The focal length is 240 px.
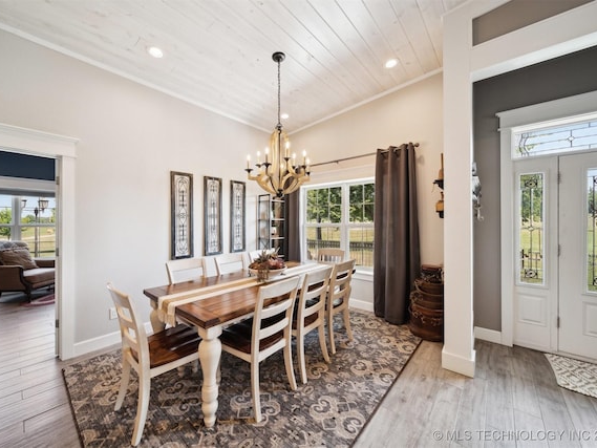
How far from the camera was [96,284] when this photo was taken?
2511mm

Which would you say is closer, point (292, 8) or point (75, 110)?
point (292, 8)

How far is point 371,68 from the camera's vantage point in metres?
2.92

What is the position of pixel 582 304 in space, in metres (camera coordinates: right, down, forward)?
(2.66, 0.76, 2.40)

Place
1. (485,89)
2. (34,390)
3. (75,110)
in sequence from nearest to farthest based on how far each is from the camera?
(34,390), (75,110), (485,89)

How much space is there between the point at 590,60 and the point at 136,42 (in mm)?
4188

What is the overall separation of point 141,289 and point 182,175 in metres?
1.52

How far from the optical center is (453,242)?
2.22 metres

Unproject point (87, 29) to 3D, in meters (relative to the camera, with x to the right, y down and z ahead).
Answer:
(-1.89, -1.74, 2.07)

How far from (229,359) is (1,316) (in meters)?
3.74

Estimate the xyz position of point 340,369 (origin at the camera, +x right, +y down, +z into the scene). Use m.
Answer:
(0.37, 1.32, 2.21)

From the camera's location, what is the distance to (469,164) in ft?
7.03

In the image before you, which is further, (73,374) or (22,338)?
(22,338)

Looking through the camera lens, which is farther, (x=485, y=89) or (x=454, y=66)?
(x=485, y=89)

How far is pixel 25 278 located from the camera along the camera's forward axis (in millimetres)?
3869

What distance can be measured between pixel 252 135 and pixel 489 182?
11.2 feet

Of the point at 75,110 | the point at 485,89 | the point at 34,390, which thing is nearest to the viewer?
the point at 34,390

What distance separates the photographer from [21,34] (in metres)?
2.07

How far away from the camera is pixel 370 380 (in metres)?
2.07

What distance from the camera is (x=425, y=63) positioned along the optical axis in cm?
290

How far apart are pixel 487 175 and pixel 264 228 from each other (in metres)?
3.25

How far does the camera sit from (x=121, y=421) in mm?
1574

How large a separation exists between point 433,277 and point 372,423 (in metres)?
1.81
